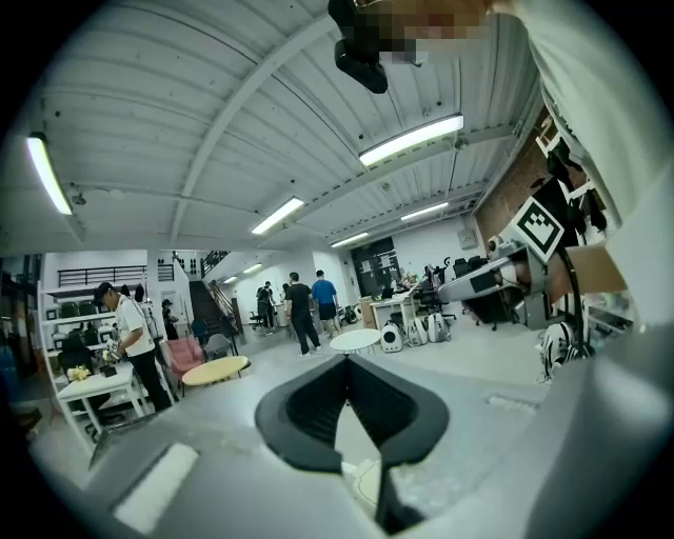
Has the surface at (x=234, y=168) got more than 0.9 meters of space between it and the camera? Reply YES or NO.
YES
How much farther than the surface at (x=293, y=178) is the surface at (x=357, y=318) from the camera? (in m)
2.56 meters
More than 1.5 meters between the camera and the surface at (x=421, y=342)? Reply YES or NO.
YES
Which one's nearer, the surface at (x=410, y=196) or the surface at (x=259, y=183)?
the surface at (x=259, y=183)
Find the distance between the surface at (x=211, y=220) and the camera. (in m)
2.38 meters
